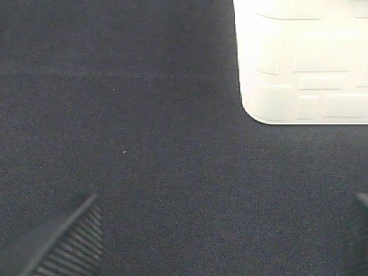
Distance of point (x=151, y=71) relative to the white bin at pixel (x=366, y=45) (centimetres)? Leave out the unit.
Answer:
23.6
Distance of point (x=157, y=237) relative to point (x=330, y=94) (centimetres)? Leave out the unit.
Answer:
19.1
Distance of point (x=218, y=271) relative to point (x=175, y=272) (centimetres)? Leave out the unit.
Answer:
3.3
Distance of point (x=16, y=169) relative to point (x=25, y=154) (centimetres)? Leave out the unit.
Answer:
1.8
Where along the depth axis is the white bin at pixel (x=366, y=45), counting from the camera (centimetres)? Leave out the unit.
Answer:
32.7
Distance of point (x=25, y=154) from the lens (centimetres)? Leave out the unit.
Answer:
43.5
